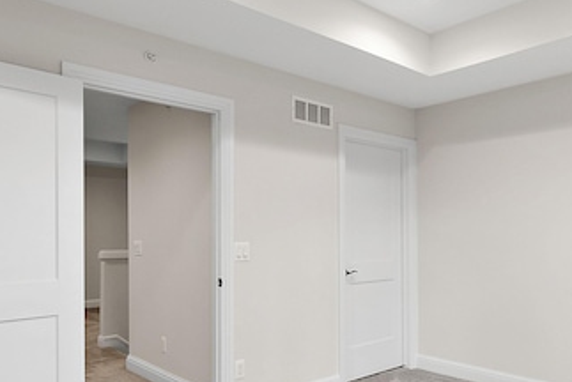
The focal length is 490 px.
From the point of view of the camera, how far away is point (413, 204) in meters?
4.59

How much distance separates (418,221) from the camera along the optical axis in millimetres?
4578

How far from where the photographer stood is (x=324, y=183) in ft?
12.9

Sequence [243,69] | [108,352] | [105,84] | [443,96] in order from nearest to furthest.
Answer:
[105,84] → [243,69] → [443,96] → [108,352]

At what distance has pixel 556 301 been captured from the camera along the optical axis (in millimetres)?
3434

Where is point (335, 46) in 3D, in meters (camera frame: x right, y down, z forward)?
(0.34, -0.93, 3.24)

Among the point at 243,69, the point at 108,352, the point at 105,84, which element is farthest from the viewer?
the point at 108,352

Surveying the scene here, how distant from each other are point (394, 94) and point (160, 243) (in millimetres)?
2404

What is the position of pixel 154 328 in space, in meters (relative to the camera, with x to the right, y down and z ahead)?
(-1.12, 1.22, 4.42)

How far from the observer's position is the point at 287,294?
3.65 m

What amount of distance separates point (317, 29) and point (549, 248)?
7.74ft

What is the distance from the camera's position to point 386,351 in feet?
14.4

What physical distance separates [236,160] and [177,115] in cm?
102

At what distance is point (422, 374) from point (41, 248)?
128 inches

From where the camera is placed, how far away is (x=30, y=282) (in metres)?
2.62

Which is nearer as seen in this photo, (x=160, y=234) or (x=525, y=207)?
(x=525, y=207)

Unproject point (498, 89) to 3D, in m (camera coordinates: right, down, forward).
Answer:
(1.79, -0.85, 3.95)

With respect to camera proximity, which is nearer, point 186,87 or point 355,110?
point 186,87

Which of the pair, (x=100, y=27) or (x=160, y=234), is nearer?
(x=100, y=27)

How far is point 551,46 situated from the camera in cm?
301

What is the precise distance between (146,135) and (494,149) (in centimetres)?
310

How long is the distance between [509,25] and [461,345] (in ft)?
8.71

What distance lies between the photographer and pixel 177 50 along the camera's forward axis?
3289mm
